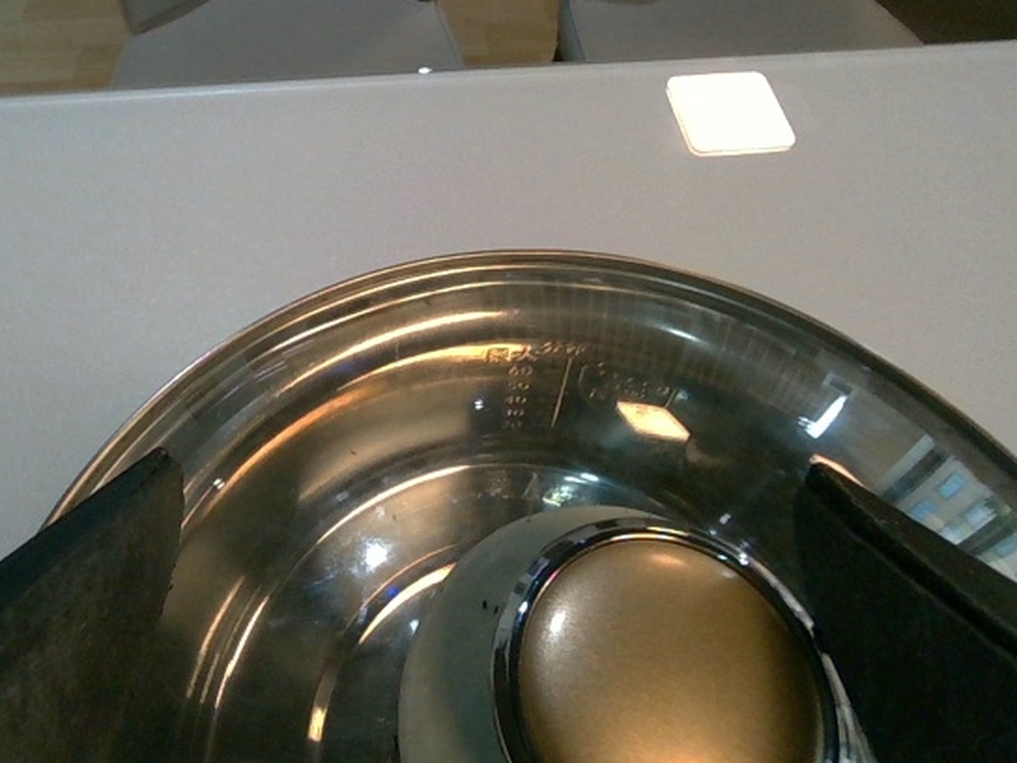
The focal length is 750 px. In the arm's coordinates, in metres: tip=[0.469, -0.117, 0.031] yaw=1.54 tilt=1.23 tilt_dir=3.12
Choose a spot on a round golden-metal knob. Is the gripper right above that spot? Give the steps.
Round golden-metal knob: pixel (672, 653)
Spot straight below the gripper: (469, 568)
Error right in the picture ~ 0.024 m
Error up in the picture ~ -0.021 m
Picture right, in the arm's axes = (cos(yaw), sin(yaw)) = (cos(1.54), sin(1.54)) = (0.031, 1.000)
Picture up, in the arm's axes = (-sin(yaw), cos(yaw)) = (-1.000, 0.031)
Move = error right * picture right + error up * picture up = 0.024 * (0.031, 1.000) + (-0.021) * (-1.000, 0.031) = (0.022, 0.023) m
Goal = tip + move = (0.469, -0.117) + (0.022, 0.023) = (0.491, -0.094) m
Distance to move = sqrt(0.022**2 + 0.023**2) = 0.032 m
Lined up (within 0.02 m)? 0.032 >= 0.02, so no
